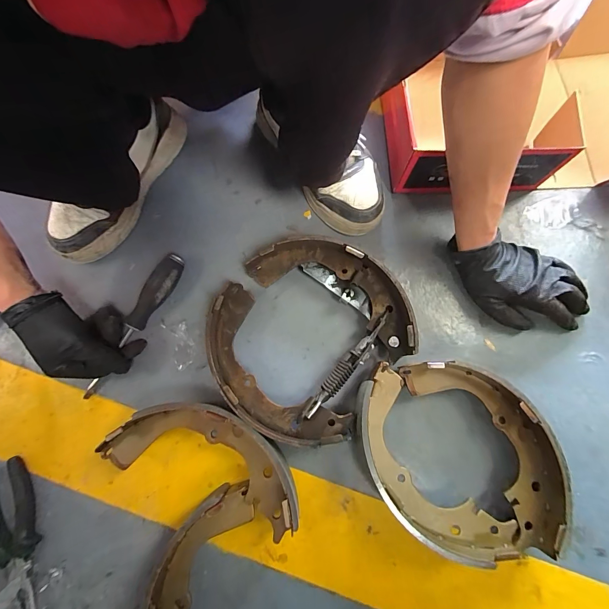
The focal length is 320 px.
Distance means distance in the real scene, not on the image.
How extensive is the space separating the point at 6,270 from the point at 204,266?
21.3 cm

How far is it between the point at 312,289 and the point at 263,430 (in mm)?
199

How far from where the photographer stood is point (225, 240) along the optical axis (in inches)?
18.46

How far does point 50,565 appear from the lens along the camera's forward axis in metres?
0.36

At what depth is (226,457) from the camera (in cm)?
39.8

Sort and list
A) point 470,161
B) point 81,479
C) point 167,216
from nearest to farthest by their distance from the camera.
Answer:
point 470,161 < point 81,479 < point 167,216

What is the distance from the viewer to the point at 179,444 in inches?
15.73

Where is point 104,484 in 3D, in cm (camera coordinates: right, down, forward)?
(-24.3, 21.9, 38.6)

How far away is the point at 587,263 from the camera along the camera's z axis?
1.521ft

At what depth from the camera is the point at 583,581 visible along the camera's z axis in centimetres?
36.5

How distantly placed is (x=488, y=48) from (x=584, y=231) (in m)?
0.36

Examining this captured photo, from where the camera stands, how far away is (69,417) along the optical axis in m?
0.41

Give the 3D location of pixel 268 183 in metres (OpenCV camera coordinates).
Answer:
(-0.057, -0.191, 0.500)

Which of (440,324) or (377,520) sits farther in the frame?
(440,324)

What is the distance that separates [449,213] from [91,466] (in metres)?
0.60

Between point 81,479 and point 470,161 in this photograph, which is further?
point 81,479

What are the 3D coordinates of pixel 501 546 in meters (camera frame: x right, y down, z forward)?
(0.214, 0.263, 0.346)

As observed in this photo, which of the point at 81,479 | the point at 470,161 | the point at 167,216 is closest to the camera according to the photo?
the point at 470,161

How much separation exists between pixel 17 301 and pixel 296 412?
0.33 m

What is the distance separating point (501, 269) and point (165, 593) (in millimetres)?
537

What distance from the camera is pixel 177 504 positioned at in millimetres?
383

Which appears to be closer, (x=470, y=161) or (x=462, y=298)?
(x=470, y=161)

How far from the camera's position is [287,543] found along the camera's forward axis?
37.1 cm
